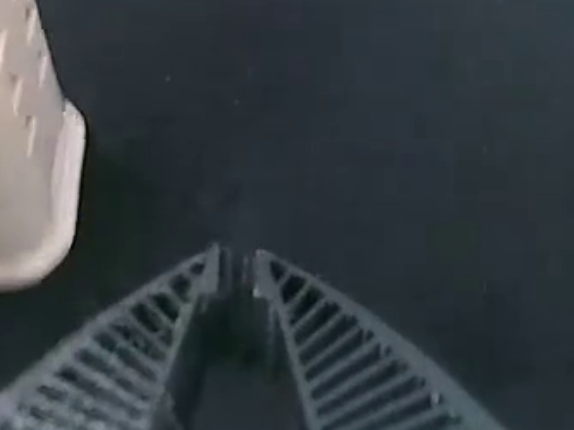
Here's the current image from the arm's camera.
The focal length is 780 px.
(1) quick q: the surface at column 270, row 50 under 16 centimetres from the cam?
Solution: Nope
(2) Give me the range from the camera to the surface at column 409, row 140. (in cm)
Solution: 25 centimetres
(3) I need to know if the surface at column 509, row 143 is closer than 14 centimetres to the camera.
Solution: Nope
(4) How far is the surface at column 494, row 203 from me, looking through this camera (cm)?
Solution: 23 centimetres
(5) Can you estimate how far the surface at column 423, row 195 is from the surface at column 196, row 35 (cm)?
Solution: 10 centimetres
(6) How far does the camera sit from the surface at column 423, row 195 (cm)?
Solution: 24 centimetres
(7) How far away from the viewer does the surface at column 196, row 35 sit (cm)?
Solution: 27 centimetres
